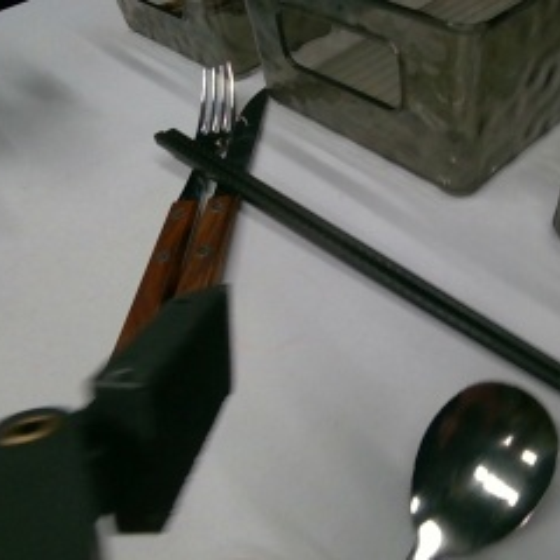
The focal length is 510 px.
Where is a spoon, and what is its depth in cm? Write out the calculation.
Position in the image: (484, 460)
Edge pixels: (414, 470), (554, 470)
Size in pixels = 554 - 414 = 140 px
Physical size ≈ 3.8 cm
Depth = focal length × physical size / size in pixels = 510 × 3.8 / 140 = 13.8 cm
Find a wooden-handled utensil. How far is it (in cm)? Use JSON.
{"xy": [162, 264], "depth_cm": 20.9}
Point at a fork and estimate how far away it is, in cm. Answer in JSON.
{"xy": [215, 99], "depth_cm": 29.3}
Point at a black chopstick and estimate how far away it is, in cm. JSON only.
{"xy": [358, 264], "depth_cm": 20.5}
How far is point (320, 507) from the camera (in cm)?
15.0
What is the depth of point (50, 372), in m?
0.195
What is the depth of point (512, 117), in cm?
21.5
